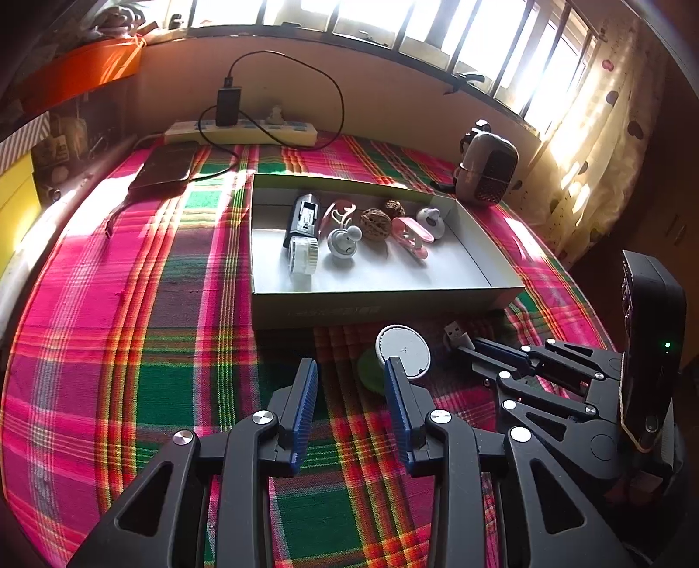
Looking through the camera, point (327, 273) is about 0.210 metres away.
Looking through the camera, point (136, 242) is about 0.178 metres away.
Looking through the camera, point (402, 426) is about 0.081 metres away.
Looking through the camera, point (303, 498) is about 0.107 metres away.
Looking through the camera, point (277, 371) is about 0.150 metres away.
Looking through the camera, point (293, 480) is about 0.112 metres away.
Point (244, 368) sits 0.145 metres from the camera.
